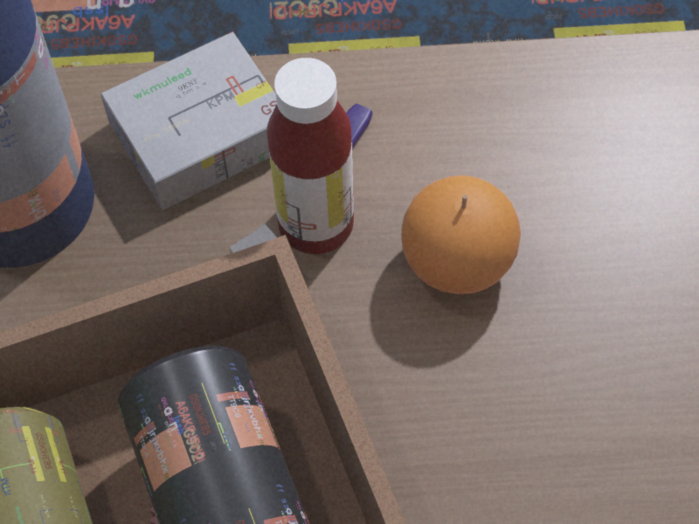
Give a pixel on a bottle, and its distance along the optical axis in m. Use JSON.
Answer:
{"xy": [311, 158], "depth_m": 0.688}

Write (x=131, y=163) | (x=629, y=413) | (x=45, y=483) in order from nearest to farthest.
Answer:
(x=45, y=483)
(x=629, y=413)
(x=131, y=163)

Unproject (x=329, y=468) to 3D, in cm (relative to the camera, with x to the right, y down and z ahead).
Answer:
(-1.0, 10.7, 70.9)

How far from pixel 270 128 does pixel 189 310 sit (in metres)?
0.102

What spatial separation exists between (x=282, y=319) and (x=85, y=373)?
0.361ft

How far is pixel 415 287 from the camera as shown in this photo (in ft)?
2.498

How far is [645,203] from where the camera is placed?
2.575 feet

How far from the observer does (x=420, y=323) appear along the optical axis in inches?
29.56

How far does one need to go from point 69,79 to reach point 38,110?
15.9cm

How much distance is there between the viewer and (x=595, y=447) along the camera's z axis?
71.5 centimetres

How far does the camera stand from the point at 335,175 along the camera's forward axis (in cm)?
70.8

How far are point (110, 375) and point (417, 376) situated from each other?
16.4 cm

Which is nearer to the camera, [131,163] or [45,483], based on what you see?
[45,483]

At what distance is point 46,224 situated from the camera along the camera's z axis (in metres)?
0.747

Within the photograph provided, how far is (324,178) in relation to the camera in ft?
2.312

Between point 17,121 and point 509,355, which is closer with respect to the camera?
point 17,121

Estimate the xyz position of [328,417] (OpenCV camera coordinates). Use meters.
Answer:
(-0.010, 0.080, 0.699)

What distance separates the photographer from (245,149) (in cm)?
78.3
